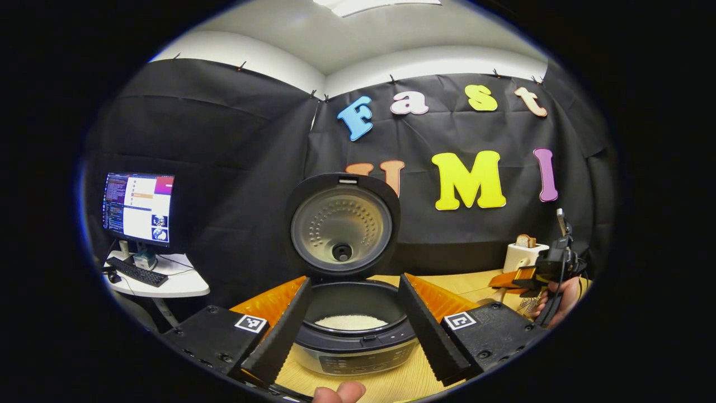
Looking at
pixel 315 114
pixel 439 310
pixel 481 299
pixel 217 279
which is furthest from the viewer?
pixel 315 114

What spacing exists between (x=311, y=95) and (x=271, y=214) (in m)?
0.965

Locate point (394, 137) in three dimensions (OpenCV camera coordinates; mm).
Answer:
(196, -384, 846)

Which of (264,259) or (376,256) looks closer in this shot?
(376,256)

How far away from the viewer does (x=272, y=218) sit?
0.888m

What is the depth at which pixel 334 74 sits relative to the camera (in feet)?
4.792

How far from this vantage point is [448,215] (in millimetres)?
694

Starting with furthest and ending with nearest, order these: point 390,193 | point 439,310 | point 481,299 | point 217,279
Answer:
point 217,279
point 481,299
point 390,193
point 439,310

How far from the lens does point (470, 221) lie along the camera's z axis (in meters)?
0.644

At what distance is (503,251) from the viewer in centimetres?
56.5

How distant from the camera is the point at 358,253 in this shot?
35.8 centimetres

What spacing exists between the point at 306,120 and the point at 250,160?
19.81 inches

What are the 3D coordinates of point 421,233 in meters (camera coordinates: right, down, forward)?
(0.285, 0.154, 0.735)

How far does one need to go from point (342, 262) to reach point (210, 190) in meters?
0.754

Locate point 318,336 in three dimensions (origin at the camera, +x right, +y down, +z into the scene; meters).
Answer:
(-0.049, 0.190, 0.160)

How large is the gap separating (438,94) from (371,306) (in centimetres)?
108.3

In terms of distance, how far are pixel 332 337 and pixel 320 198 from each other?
0.244 metres

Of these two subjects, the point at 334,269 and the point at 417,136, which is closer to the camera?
the point at 334,269

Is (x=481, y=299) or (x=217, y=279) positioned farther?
(x=217, y=279)

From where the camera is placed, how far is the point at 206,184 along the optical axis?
614 millimetres

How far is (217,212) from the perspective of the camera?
670mm

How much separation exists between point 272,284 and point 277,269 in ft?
0.369

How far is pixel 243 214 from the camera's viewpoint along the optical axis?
768 mm
